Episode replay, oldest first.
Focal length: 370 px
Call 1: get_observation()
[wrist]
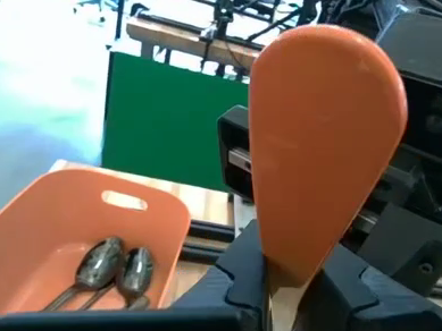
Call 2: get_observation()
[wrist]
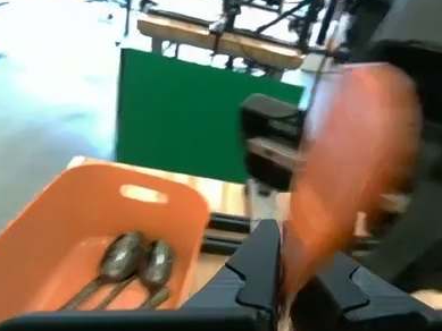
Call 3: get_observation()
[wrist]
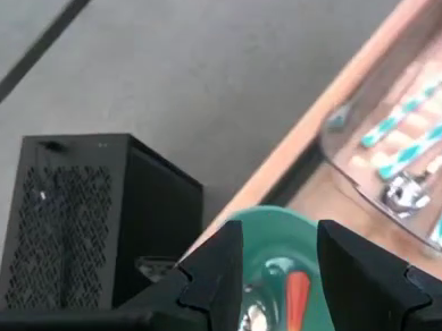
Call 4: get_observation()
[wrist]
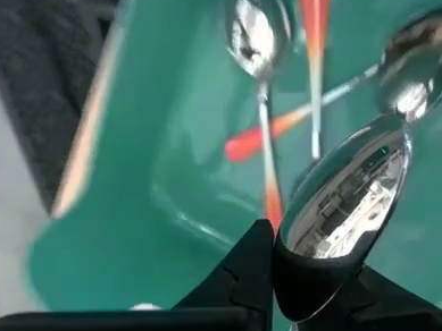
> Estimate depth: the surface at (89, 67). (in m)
0.60
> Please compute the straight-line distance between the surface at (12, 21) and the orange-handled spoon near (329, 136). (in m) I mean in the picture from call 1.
4.43
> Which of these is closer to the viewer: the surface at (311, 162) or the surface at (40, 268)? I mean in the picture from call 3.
surface at (311, 162)
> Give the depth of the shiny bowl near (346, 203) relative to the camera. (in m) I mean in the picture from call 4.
0.07
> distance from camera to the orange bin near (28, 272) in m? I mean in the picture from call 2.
0.41
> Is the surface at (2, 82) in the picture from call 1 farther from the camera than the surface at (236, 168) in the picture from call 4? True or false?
True
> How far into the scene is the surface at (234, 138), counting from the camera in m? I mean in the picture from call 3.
1.28
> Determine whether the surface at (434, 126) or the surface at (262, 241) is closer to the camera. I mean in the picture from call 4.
surface at (262, 241)
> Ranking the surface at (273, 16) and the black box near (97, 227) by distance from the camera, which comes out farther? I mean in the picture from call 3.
surface at (273, 16)
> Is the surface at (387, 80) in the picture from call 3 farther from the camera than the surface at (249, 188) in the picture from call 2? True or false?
False
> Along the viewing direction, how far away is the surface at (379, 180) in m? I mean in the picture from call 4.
0.07
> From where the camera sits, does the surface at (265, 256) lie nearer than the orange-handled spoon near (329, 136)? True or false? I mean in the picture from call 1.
False
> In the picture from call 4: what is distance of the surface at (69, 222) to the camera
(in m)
0.23
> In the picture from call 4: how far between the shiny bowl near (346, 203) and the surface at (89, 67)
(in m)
0.60
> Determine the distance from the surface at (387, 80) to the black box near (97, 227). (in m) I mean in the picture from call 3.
0.56
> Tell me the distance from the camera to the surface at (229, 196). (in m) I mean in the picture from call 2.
0.67
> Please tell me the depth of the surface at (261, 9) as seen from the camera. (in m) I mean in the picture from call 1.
2.07
